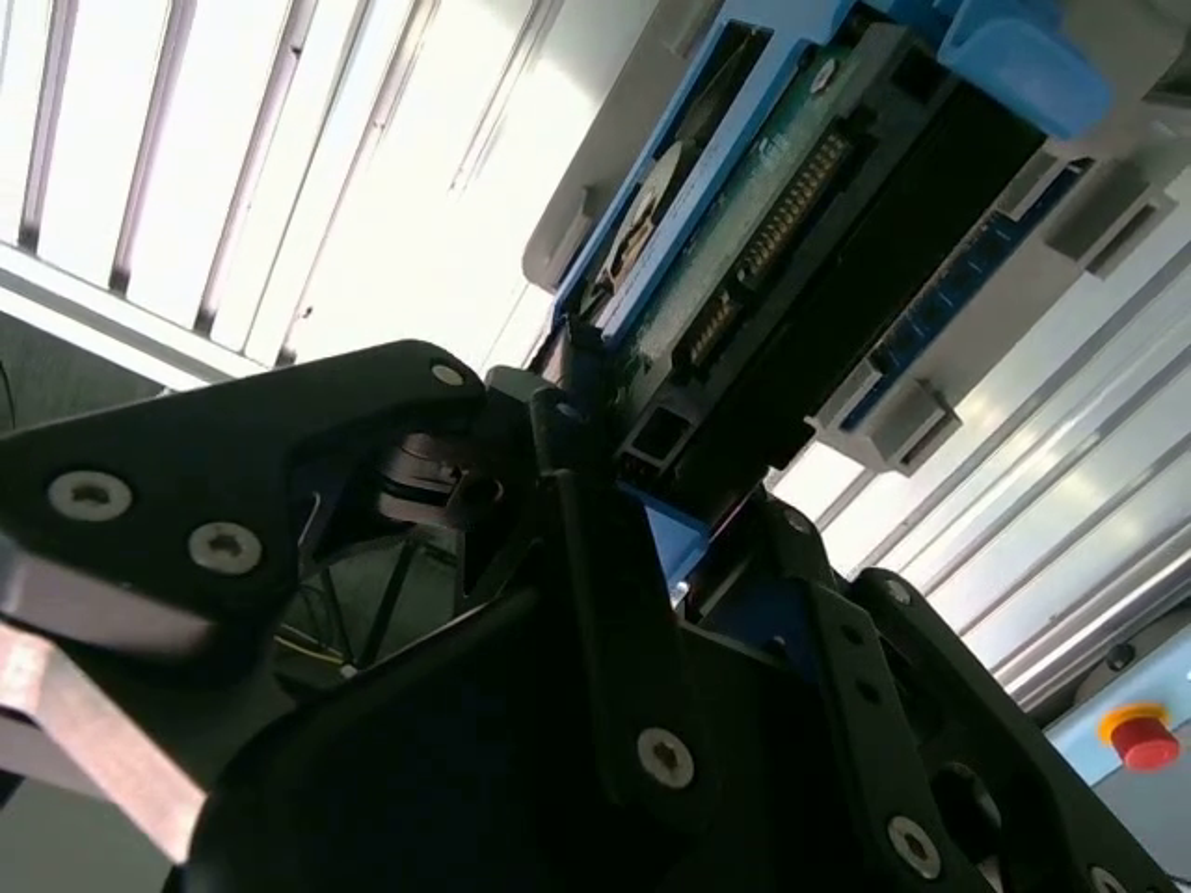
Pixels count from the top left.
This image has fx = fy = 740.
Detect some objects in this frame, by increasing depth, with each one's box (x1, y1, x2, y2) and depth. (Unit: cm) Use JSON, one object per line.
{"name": "blue plastic holder", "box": [556, 0, 1111, 348], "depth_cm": 8.1}
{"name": "red emergency stop button", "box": [1111, 718, 1180, 772], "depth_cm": 39.1}

